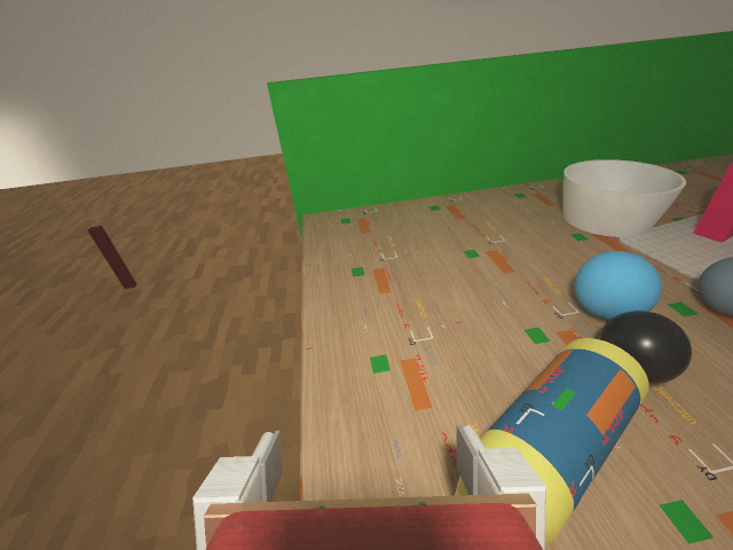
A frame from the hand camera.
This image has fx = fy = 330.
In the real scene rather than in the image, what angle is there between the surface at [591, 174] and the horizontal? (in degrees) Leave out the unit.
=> 79
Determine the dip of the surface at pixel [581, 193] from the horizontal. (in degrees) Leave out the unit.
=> 82
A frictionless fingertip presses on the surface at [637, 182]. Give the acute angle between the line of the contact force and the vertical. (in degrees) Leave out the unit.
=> 78
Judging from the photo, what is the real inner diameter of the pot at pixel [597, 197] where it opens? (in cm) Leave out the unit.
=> 12.7
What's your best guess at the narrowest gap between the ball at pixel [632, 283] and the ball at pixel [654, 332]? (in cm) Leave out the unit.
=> 1.1
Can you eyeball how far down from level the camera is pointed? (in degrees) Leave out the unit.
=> 35
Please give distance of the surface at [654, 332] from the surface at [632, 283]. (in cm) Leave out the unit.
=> 5.9
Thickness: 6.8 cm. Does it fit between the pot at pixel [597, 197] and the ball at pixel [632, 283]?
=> yes
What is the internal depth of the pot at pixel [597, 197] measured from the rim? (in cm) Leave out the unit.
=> 6.0
